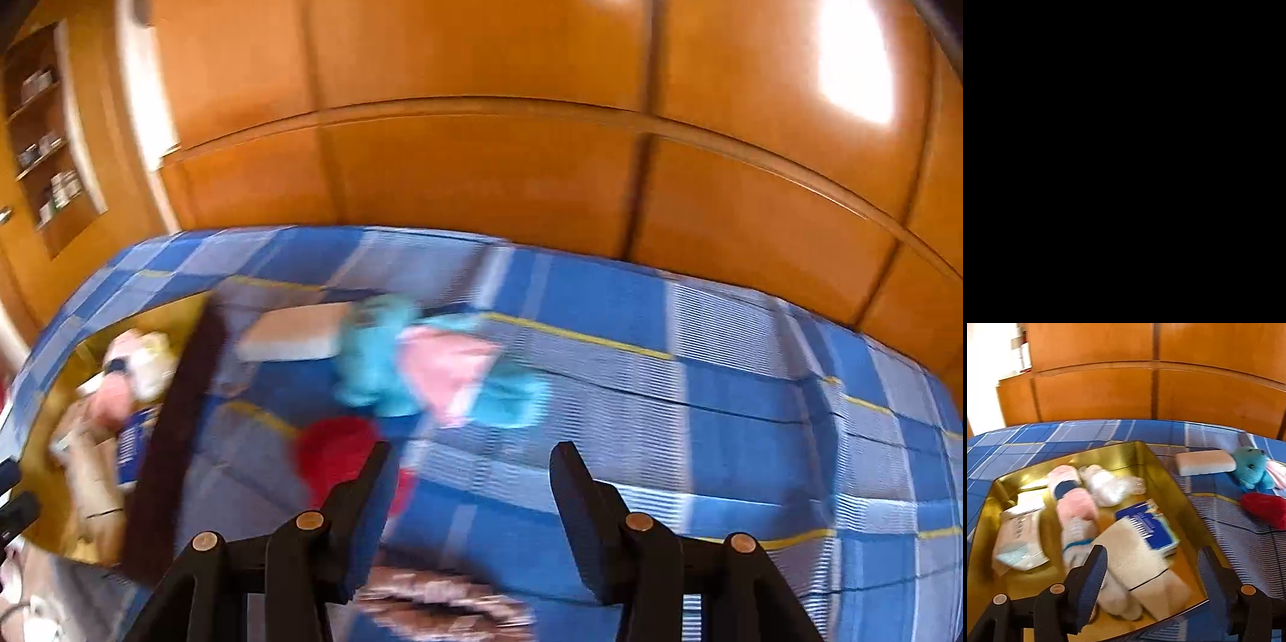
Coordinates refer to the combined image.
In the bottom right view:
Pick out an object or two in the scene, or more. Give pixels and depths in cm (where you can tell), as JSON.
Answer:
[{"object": "blue tissue pack", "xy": [1154, 526], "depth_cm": 22.8}, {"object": "rolled cream mesh cloth", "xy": [1140, 562]}, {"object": "gold tray", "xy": [1170, 482], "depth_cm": 25.8}, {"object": "white wipes pack", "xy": [1019, 542], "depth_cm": 22.6}, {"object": "white sponge", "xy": [1203, 462], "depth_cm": 32.1}, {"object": "teal plush toy", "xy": [1253, 467], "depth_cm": 29.1}]

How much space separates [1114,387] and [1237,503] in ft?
1.419

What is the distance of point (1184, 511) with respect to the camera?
0.235 metres

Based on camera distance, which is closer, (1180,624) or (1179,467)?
(1180,624)

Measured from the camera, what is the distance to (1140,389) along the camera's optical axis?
1.665ft

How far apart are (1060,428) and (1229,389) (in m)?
0.464

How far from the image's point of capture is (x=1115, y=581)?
0.585 ft

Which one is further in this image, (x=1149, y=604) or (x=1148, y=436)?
(x=1148, y=436)

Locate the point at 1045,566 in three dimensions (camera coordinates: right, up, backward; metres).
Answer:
(-0.106, -0.104, -0.230)

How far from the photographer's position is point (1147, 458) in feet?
1.080

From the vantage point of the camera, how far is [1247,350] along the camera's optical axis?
359 millimetres

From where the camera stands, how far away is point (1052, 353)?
1.577 ft

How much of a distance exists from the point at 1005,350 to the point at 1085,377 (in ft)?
2.860

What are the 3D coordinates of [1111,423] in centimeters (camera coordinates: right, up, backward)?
(-4.0, 15.4, -51.8)

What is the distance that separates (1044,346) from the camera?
0.469 m

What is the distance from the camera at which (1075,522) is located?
212mm

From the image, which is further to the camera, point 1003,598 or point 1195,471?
point 1195,471

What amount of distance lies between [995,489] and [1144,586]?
0.951 feet
